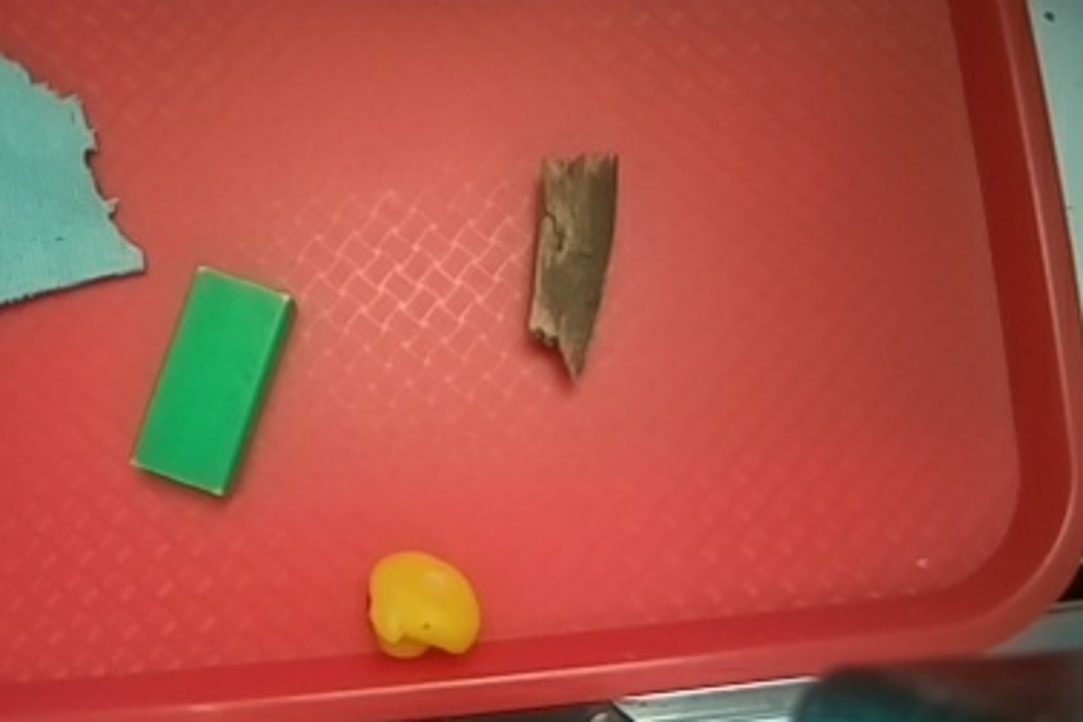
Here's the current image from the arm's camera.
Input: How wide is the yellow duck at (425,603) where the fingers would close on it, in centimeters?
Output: ~3.1 cm
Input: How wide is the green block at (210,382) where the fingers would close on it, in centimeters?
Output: ~3.0 cm
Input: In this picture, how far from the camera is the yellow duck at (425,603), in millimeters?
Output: ~260 mm
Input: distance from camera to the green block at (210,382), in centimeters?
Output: ~26.9 cm
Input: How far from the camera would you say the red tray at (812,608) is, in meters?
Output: ~0.277 m
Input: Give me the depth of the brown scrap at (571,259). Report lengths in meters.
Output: ~0.273 m
